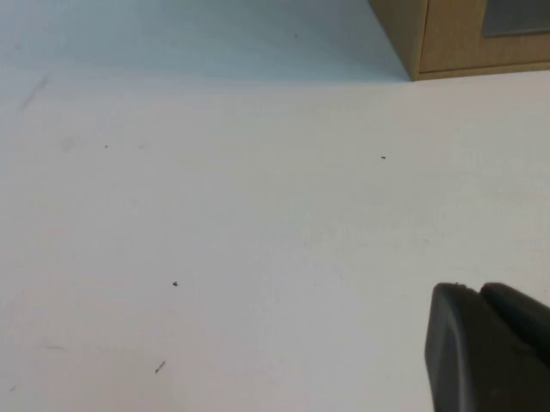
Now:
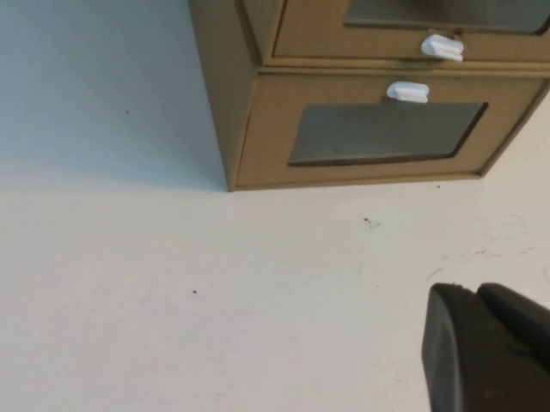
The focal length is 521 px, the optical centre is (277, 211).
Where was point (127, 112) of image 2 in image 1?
out of view
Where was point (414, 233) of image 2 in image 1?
out of view
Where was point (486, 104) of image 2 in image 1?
out of view
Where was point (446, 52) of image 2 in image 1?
out of view
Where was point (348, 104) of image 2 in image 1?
out of view
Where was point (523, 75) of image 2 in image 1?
out of view
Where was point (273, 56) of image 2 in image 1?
out of view
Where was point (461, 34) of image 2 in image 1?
out of view
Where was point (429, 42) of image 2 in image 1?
out of view
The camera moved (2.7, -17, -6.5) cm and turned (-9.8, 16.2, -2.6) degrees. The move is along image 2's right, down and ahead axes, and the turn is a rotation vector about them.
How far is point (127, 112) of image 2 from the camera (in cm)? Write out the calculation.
In image 1: out of view, so can't triangulate
Estimated depth: about 42.7 cm
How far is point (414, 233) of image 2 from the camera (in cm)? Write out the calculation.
In image 1: out of view, so can't triangulate
Estimated depth: about 42.1 cm
